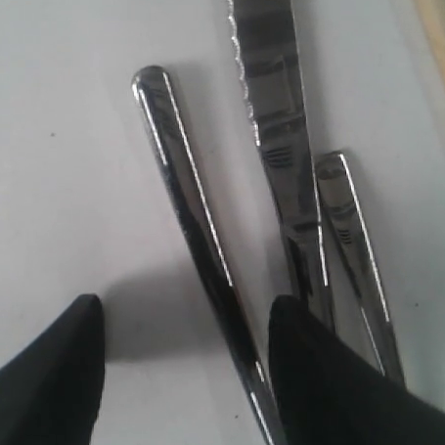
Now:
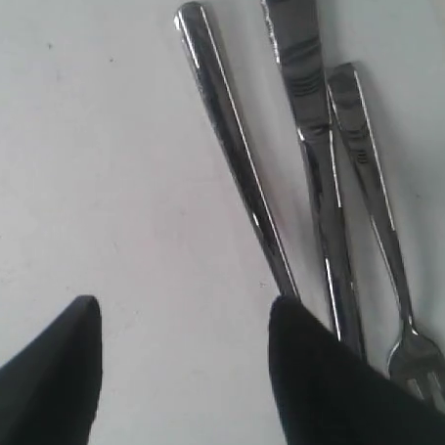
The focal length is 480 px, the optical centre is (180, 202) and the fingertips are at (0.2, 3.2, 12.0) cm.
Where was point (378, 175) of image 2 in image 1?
[368, 261]
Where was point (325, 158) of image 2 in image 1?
[313, 257]
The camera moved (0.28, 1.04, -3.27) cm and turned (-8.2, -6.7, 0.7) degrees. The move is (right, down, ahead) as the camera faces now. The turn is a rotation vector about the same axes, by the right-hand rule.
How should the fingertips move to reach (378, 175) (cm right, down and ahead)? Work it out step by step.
Match in image 1: (368, 261)
Lens distortion: small
Corrected for the turn = (368, 261) rotated by (8.2, 6.7, -0.7) degrees = (435, 191)
Parallax in x = 435 - 378 = 57 px
Pixels from centre = 435 - 180 = 255 px
Depth = (focal length × move right - pixels from centre × move ahead) / parallax = (480 × 0.28 - 255 × (-3.27)) / 57 = (134.4 - (-833.85)) / 57 = 968.25 / 57 = 17.0 cm
Right of the camera = (x - centre x) × depth / focal length = (378 - 180) × 17.0 / 480 = 7.0 cm
Down from the camera = (y - centre y) × depth / focal length = (175 - 202) × 17.0 / 480 = -1.0 cm
Offset = (right, down, depth) - fingertips = (7.0, -1.0, 17.0) - (0.2, 3.2, 12.0) = (6.8, -4.2, 5.0) cm
Between the fingers? no
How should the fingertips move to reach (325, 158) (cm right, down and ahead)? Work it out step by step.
Match in image 1: (313, 257)
Lens distortion: small
Corrected for the turn = (313, 257) rotated by (8.2, 6.7, -0.7) degrees = (375, 187)
Parallax in x = 375 - 325 = 50 px
Pixels from centre = 375 - 180 = 195 px
Depth = (focal length × move right - pixels from centre × move ahead) / parallax = (480 × 0.28 - 195 × (-3.27)) / 50 = (134.4 - (-637.65)) / 50 = 772.05 / 50 = 15.4 cm
Right of the camera = (x - centre x) × depth / focal length = (325 - 180) × 15.4 / 480 = 4.7 cm
Down from the camera = (y - centre y) × depth / focal length = (158 - 202) × 15.4 / 480 = -1.4 cm
Offset = (right, down, depth) - fingertips = (4.7, -1.4, 15.4) - (0.2, 3.2, 12.0) = (4.5, -4.6, 3.4) cm
Between the fingers? no
